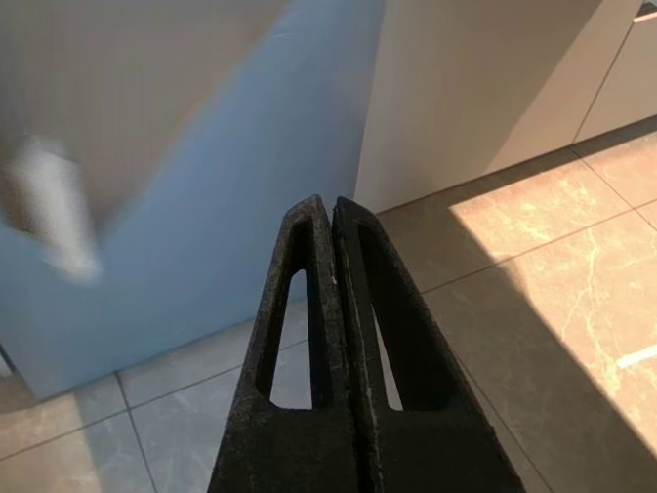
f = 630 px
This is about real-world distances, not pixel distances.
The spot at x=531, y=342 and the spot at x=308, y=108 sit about 0.71 m from each other.
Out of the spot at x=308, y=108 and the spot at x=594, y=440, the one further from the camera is the spot at x=594, y=440.
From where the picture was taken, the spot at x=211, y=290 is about 1.09 m away.
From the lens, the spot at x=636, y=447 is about 1.18 m away.
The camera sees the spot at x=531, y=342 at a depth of 1.29 m.
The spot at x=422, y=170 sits 1.29 m from the camera.
